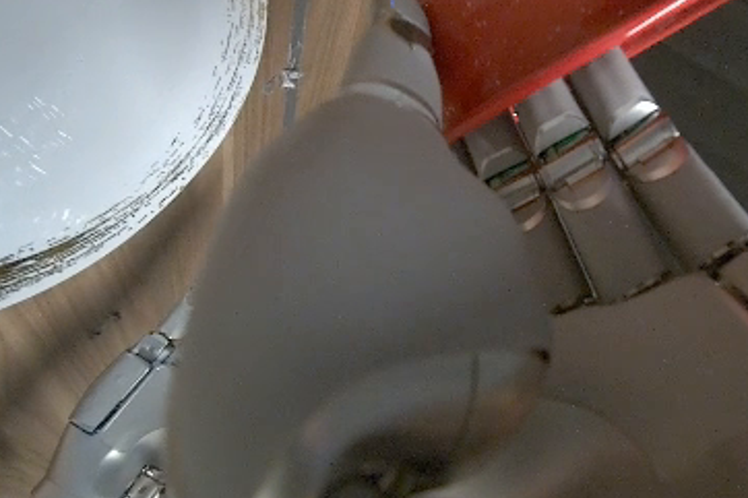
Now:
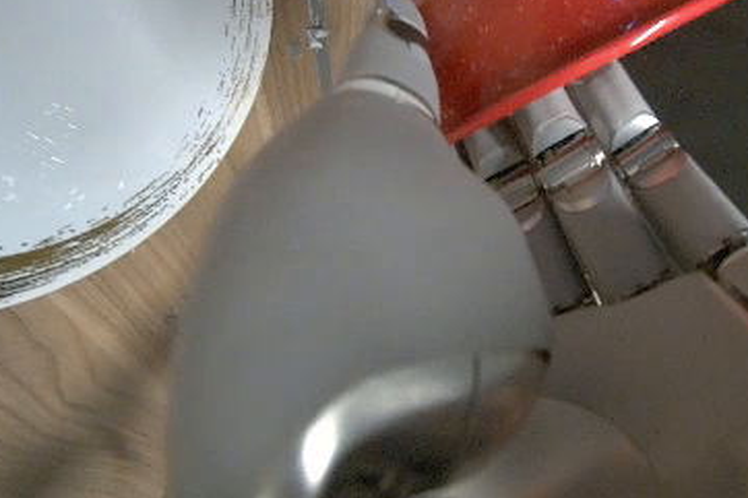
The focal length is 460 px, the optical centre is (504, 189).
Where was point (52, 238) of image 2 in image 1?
[11, 256]
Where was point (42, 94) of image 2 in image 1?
[40, 125]
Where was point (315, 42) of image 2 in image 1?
[288, 82]
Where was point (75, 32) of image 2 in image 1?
[84, 72]
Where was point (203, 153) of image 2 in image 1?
[169, 180]
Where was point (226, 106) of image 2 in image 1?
[198, 138]
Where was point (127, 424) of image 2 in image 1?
[24, 442]
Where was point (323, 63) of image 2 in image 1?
[291, 101]
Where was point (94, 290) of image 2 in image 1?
[33, 307]
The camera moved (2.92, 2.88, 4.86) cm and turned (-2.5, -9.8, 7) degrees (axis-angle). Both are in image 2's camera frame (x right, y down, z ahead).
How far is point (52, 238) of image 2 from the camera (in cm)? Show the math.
Match in image 1: (11, 256)
Lens distortion: small
Without the rotation = (11, 256) rotated by (2.5, 9.8, -7) degrees = (166, 274)
Shift in x = 166 - 52 = 114 px
Pixels from centre = 166 - 504 = -338 px
Depth = (focal length × move right - pixels from centre × move ahead) / shift = (460 × 2.92 - (-338) × 4.86) / 114 = (1343.2 - (-1642.68)) / 114 = 2985.88 / 114 = 26.2 cm
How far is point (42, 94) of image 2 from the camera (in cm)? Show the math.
Match in image 1: (40, 125)
Lens distortion: small
Without the rotation = (40, 125) rotated by (2.5, 9.8, -7) degrees = (170, 160)
Shift in x = 170 - 42 = 128 px
Pixels from centre = 170 - 504 = -334 px
Depth = (focal length × move right - pixels from centre × move ahead) / shift = (460 × 2.92 - (-334) × 4.86) / 128 = (1343.2 - (-1623.24)) / 128 = 2966.44 / 128 = 23.2 cm
